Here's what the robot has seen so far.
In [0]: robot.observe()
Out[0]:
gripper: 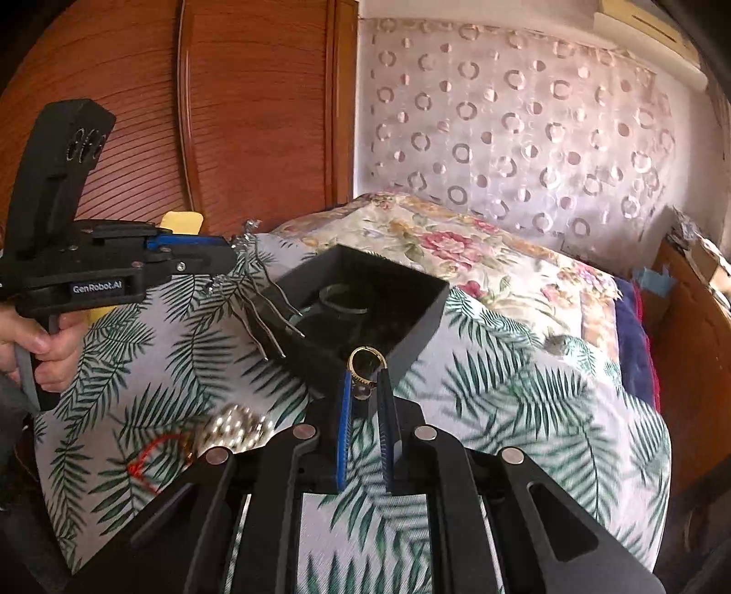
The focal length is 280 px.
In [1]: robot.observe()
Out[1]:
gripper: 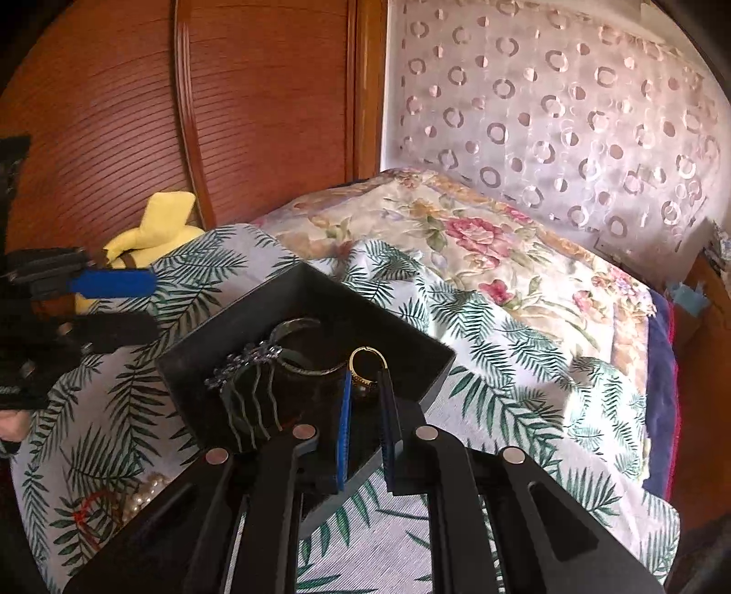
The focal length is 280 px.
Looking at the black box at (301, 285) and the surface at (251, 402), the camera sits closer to the surface at (251, 402).
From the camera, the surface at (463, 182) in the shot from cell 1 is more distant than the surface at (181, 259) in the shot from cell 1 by 1448 mm.
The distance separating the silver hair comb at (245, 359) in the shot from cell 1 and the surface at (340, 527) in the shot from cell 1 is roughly 123 mm.
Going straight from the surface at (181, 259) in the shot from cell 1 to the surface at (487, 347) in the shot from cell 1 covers 555 mm.
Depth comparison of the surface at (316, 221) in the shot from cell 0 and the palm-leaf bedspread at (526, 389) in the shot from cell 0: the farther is the surface at (316, 221) in the shot from cell 0.
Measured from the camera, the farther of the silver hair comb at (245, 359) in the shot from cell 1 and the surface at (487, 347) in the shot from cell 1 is the surface at (487, 347) in the shot from cell 1.
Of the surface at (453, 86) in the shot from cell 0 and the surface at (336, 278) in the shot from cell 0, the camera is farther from the surface at (453, 86) in the shot from cell 0.
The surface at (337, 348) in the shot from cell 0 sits 244 mm from the camera.
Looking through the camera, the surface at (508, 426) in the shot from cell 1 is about 164 mm away.
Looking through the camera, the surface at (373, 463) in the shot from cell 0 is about 170 mm away.
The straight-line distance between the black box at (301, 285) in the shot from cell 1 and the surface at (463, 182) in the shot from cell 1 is 1927 mm.
